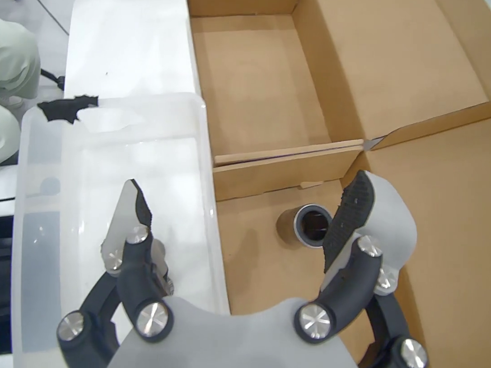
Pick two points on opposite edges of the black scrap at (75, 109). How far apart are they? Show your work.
Real size ≈ 6.0 cm
Opposite edges: (44, 115), (97, 106)
Size in pixels = √((97 - 44)² + (115 - 106)²) = 54 px
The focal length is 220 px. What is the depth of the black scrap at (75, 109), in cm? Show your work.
Distance = focal length · real size / size in pixels = 220 · 6.0 / 54 = 24.4 cm
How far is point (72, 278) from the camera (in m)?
0.268
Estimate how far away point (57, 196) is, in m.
0.293
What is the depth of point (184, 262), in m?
0.287
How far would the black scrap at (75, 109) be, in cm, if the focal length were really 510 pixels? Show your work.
Distance = focal length · real size / size in pixels = 510 · 6.0 / 54 = 56.7 cm
